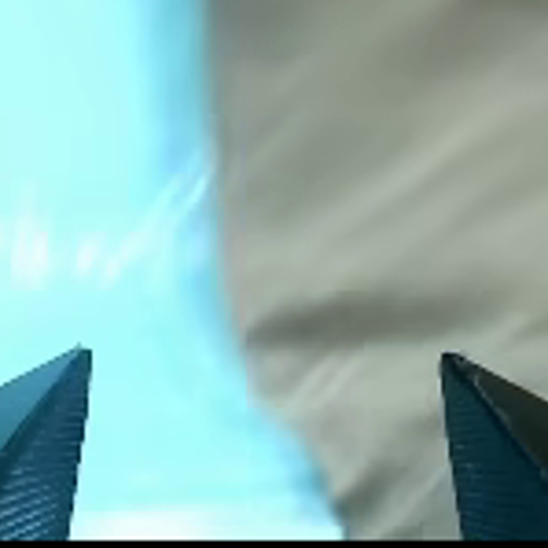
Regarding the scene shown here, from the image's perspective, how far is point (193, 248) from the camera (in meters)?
0.238

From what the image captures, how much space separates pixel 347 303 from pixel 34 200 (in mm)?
100

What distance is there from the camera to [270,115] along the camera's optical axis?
0.206 meters

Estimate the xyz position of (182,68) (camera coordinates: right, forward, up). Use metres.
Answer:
(-0.020, 0.194, 0.046)

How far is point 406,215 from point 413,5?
0.066 meters

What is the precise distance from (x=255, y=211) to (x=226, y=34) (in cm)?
5.3

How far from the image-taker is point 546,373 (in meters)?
0.322

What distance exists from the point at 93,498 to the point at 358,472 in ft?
0.337

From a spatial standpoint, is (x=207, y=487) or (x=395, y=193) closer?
(x=395, y=193)

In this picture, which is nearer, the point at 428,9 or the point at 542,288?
the point at 428,9

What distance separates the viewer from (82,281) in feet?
0.786

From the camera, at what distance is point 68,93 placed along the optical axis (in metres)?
0.194

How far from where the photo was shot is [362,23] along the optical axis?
0.632 feet

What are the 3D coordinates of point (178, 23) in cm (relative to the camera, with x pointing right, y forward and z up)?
(-2.0, 18.5, 5.3)

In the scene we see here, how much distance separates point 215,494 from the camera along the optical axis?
342mm

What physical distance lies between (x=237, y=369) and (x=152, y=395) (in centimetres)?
2.9

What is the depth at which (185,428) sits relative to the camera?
0.994 feet

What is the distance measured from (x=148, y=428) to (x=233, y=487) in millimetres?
58

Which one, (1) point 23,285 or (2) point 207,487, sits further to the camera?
(2) point 207,487

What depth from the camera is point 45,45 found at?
0.184 m

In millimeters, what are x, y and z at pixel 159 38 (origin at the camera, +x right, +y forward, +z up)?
(-24, 187, 50)
